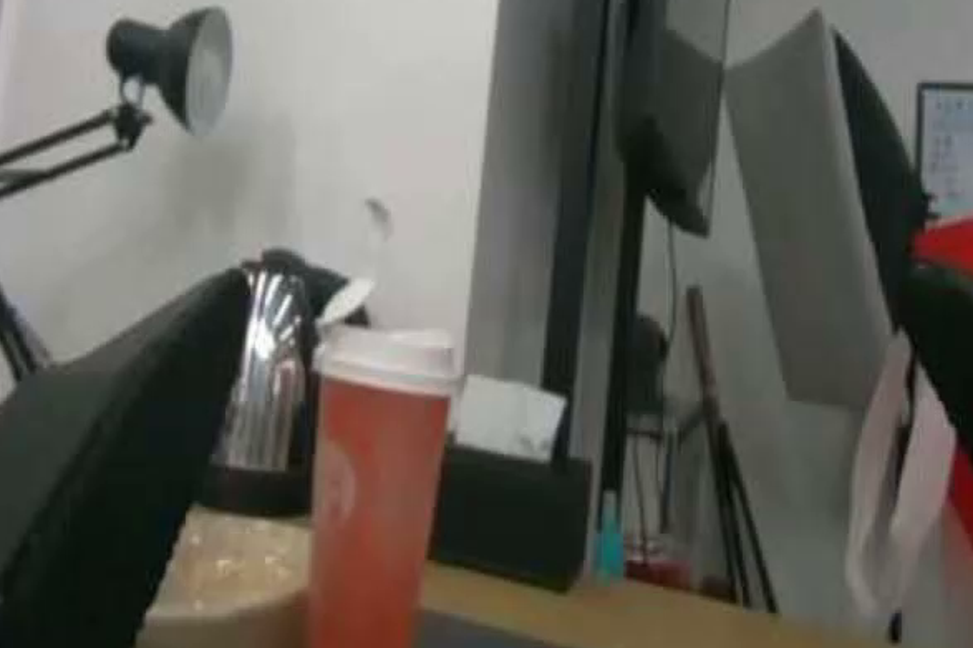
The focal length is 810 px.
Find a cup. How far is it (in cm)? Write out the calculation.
Position in the image: (385, 378)
Opposite edges: (312, 554), (423, 560)
Size in the image = √((423 − 312)² + (560 − 554)²) = 111 px
Physical size ≈ 6.2 cm
Depth = focal length × physical size ÷ size in the image = 810 × 6.2 ÷ 111 = 45.2 cm
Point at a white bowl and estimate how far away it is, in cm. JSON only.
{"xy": [219, 643], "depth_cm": 44.7}
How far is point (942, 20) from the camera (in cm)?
297.6
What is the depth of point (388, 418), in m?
0.44
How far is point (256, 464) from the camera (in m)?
0.94
